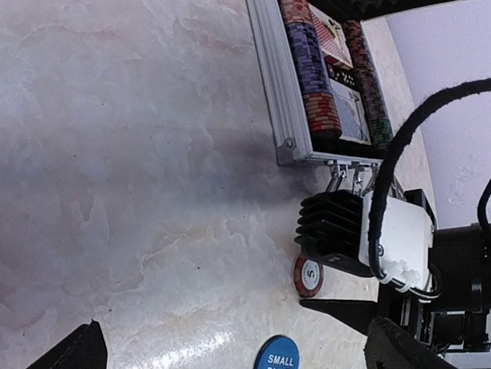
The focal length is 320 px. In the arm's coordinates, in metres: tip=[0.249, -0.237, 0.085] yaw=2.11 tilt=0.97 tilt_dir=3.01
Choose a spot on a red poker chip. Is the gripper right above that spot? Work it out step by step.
Red poker chip: pixel (307, 271)
Where the gripper would land: (131, 313)
Offset right in the image ~ 0.151 m
Offset up in the image ~ 0.018 m
Image right, in the arm's axes = (cos(yaw), sin(yaw)) = (cos(2.11), sin(2.11)) = (-0.513, 0.858)
Image up, in the arm's axes = (-sin(yaw), cos(yaw)) = (-0.858, -0.513)
Move = offset right * image right + offset up * image up = 0.151 * (-0.513, 0.858) + 0.018 * (-0.858, -0.513) = (-0.093, 0.120) m
Goal = tip + move = (0.249, -0.237) + (-0.093, 0.120) = (0.156, -0.117) m
Distance to move = sqrt((-0.093)**2 + 0.120**2) = 0.152 m
Lined up (within 0.02 m)? 0.152 >= 0.02, so no
